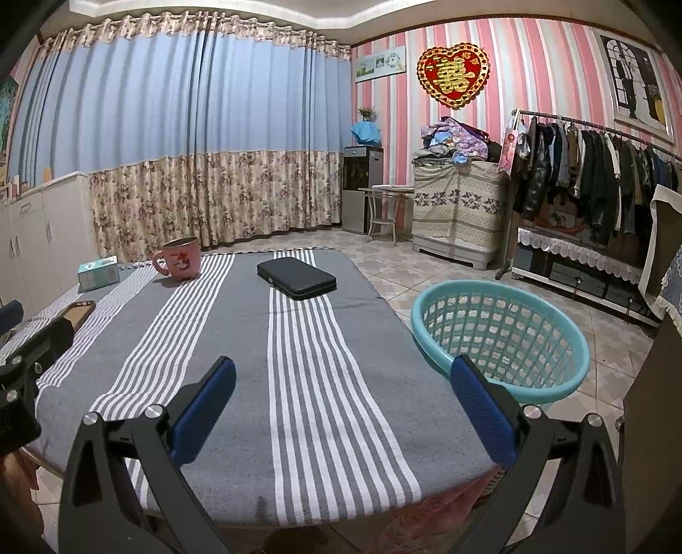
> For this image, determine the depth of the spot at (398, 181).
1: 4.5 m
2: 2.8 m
2
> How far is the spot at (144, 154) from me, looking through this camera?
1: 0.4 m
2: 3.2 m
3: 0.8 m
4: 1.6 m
4
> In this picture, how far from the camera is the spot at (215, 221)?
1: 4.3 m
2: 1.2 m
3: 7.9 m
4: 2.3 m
4
